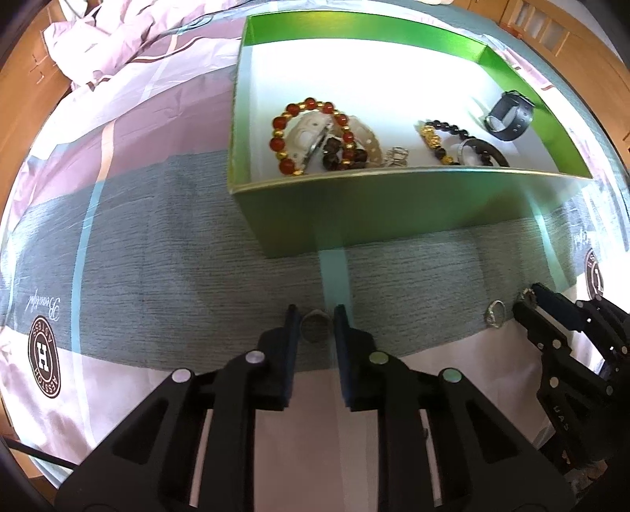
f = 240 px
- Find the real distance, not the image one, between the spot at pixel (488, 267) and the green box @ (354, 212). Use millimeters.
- ~119 millimeters
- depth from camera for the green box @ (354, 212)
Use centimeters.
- ~9.8 centimeters
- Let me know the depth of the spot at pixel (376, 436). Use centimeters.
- ~10.5 centimeters
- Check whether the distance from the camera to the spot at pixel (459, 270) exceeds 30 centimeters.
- No
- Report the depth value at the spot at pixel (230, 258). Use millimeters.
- ~137 millimeters
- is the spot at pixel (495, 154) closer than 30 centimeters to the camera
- Yes
